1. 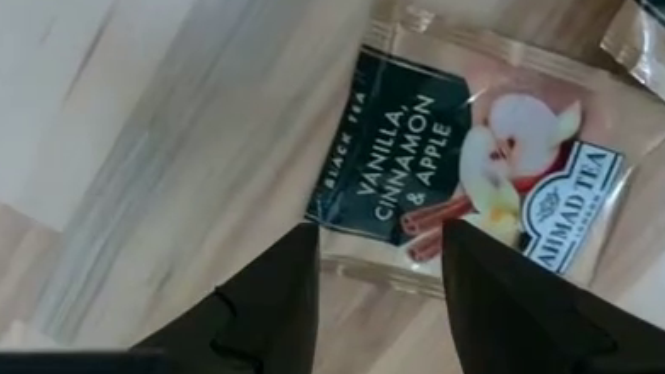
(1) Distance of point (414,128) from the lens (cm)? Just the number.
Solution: 12.7
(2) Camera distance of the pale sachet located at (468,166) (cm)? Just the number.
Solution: 13.1
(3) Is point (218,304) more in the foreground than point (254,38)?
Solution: Yes.
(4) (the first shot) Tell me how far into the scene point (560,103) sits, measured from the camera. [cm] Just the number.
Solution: 12.7
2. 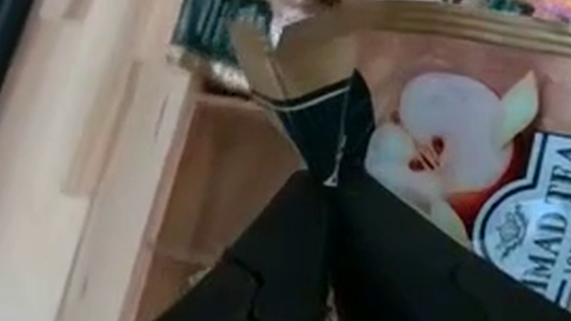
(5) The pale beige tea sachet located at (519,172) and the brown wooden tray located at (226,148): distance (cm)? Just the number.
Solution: 26.7
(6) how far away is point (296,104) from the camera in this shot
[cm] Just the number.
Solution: 10.0
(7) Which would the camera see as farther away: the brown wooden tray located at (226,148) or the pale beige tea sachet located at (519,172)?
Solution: brown wooden tray
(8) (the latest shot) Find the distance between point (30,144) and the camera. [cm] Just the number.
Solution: 42.9
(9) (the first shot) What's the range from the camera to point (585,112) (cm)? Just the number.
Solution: 12.8
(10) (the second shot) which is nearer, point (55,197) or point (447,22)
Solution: point (447,22)
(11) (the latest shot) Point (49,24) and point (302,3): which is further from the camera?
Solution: point (49,24)
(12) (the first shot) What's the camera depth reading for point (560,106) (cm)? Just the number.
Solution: 12.7
